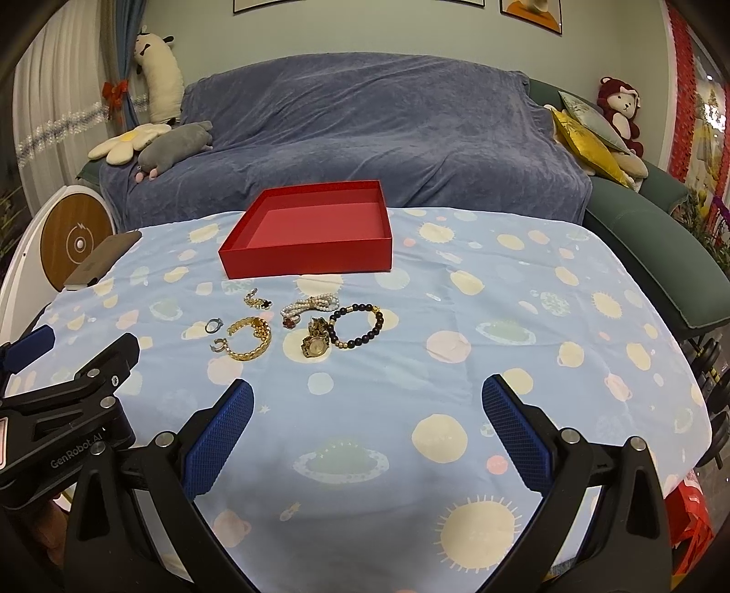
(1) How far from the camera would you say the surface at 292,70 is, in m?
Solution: 1.128
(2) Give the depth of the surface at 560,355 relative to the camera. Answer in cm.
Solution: 26.4
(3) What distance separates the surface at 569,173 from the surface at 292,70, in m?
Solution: 1.484
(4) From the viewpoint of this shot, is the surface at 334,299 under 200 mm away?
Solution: no
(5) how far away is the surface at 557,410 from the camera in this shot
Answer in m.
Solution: 0.215
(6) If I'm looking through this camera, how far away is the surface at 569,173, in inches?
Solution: 35.2
